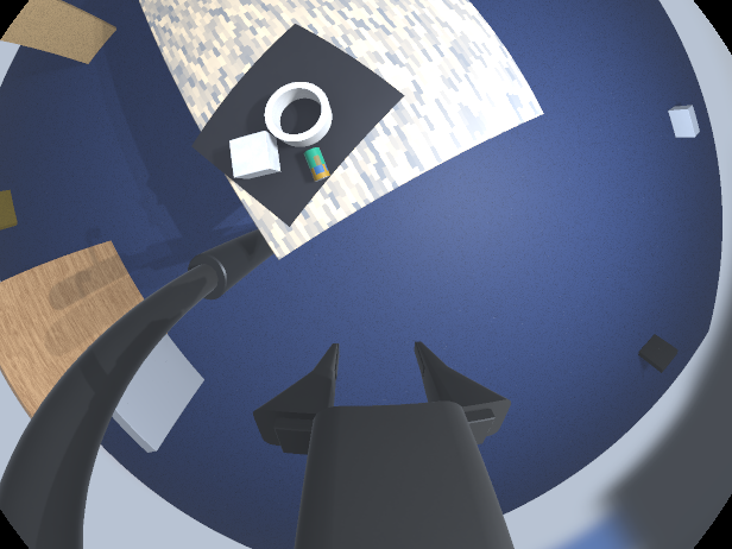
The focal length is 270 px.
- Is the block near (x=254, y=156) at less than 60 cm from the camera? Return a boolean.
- True
